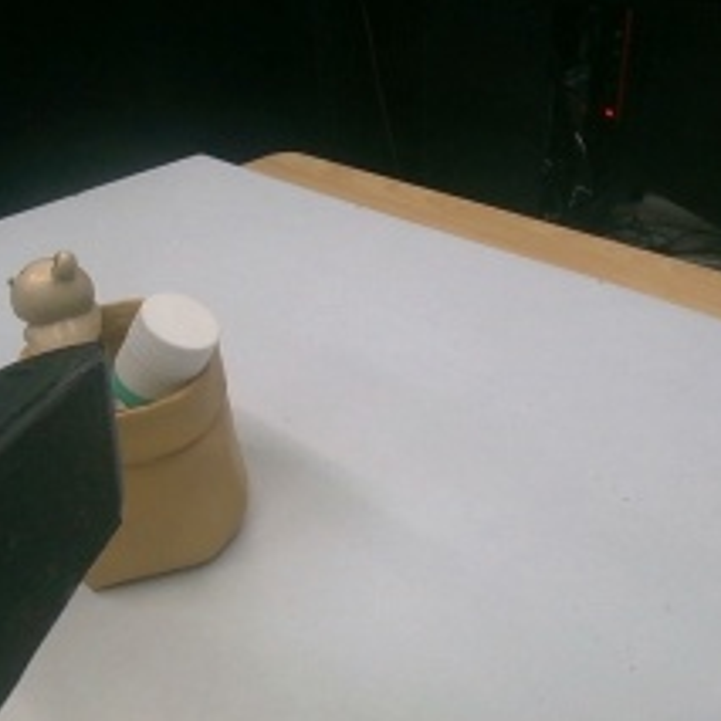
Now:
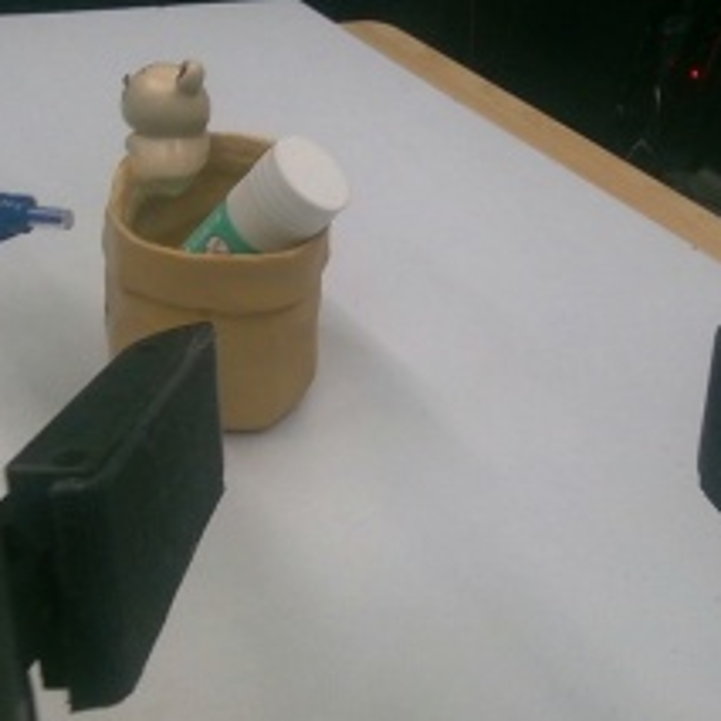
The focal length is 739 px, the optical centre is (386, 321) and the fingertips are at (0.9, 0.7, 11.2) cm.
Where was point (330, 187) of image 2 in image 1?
[199, 328]
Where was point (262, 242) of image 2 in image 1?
[151, 391]
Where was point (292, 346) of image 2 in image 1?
[212, 477]
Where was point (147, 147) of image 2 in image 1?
[42, 334]
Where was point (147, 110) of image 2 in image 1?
[33, 302]
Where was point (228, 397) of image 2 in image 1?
[163, 540]
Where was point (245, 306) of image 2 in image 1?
[150, 453]
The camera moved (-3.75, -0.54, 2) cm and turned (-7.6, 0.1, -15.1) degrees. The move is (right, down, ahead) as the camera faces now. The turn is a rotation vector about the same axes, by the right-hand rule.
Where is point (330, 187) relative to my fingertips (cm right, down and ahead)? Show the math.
In image 1: (199, 328)
Lens distortion: small
Corrected for the turn = (199, 328) rotated by (7.6, -0.1, 15.1) degrees = (213, 181)
Parallax in x = 213 - 330 = -117 px
Pixels from centre = 213 - 386 = -173 px
Depth = (focal length * move right - pixels from centre * move ahead) / parallax = (739 * (-3.75) - (-173) * 2) / (-117) = (-2771.25 - (-346)) / (-117) = -2425.25 / (-117) = 20.7 cm
Right of the camera = (x - centre x) * depth / focal length = (330 - 386) * 20.7 / 739 = -1.6 cm
Down from the camera = (y - centre y) * depth / focal length = (187 - 321) * 20.7 / 739 = -3.8 cm
Offset = (right, down, depth) - fingertips = (-1.6, -3.8, 20.7) - (0.9, 0.7, 11.2) = (-2.5, -4.5, 9.5) cm
Between the fingers? no
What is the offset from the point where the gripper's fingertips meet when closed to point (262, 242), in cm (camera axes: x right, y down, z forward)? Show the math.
In image 1: (151, 391)
Lens distortion: small
Corrected for the turn = (151, 391) rotated by (7.6, -0.1, 15.1) degrees = (152, 230)
Parallax in x = 152 - 262 = -110 px
Pixels from centre = 152 - 386 = -234 px
Depth = (focal length * move right - pixels from centre * move ahead) / parallax = (739 * (-3.75) - (-234) * 2) / (-110) = (-2771.25 - (-468)) / (-110) = -2303.25 / (-110) = 20.9 cm
Right of the camera = (x - centre x) * depth / focal length = (262 - 386) * 20.9 / 739 = -3.5 cm
Down from the camera = (y - centre y) * depth / focal length = (242 - 321) * 20.9 / 739 = -2.2 cm
Offset = (right, down, depth) - fingertips = (-3.5, -2.2, 20.9) - (0.9, 0.7, 11.2) = (-4.4, -2.9, 9.7) cm
Between the fingers? no
